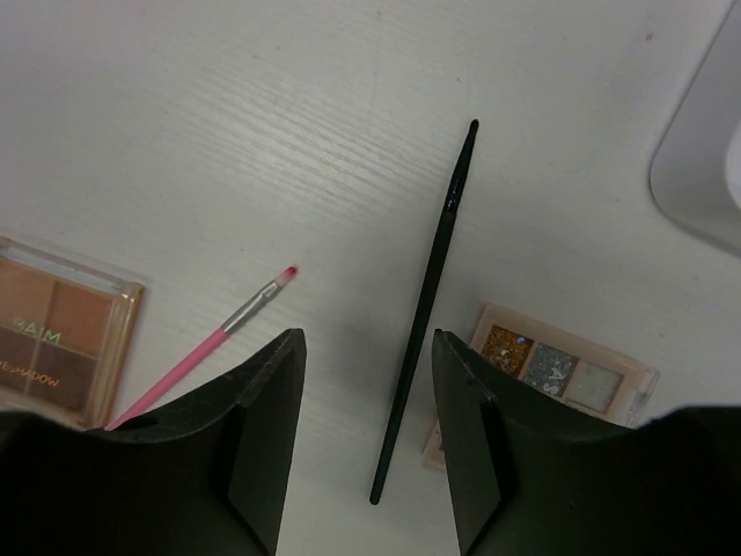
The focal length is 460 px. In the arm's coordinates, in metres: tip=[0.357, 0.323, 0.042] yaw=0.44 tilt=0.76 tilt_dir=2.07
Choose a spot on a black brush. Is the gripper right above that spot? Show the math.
Black brush: at (426, 307)
Going straight down, the gripper lands at: (372, 319)
Gap right in the picture ≈ 0.021 m
Gap up in the picture ≈ 0.005 m
Picture right, in the arm's axes = (cos(yaw), sin(yaw)) = (cos(0.44), sin(0.44)) = (0.905, 0.426)
Picture up, in the arm's axes = (-sin(yaw), cos(yaw)) = (-0.426, 0.905)
Move = gap right * picture right + gap up * picture up = 0.021 * (0.905, 0.426) + 0.005 * (-0.426, 0.905) = (0.017, 0.013) m
Target = tip + move = (0.357, 0.323) + (0.017, 0.013) = (0.374, 0.336) m
Distance to move = sqrt(0.017^2 + 0.013^2) = 0.021 m
Lined up (within 0.02 m)? 0.021 >= 0.02, so no
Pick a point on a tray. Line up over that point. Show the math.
Tray: at (701, 152)
Going straight down, the gripper lands at: (372, 319)
Gap right in the picture ≈ 0.108 m
Gap up in the picture ≈ 0.061 m
Picture right, in the arm's axes = (cos(yaw), sin(yaw)) = (cos(0.44), sin(0.44)) = (0.905, 0.426)
Picture up, in the arm's axes = (-sin(yaw), cos(yaw)) = (-0.426, 0.905)
Move = gap right * picture right + gap up * picture up = 0.108 * (0.905, 0.426) + 0.061 * (-0.426, 0.905) = (0.072, 0.101) m
Target = tip + move = (0.357, 0.323) + (0.072, 0.101) = (0.429, 0.424) m
Distance to move = sqrt(0.072^2 + 0.101^2) = 0.124 m
Already lined up (within 0.02 m)? 0.124 >= 0.02, so no
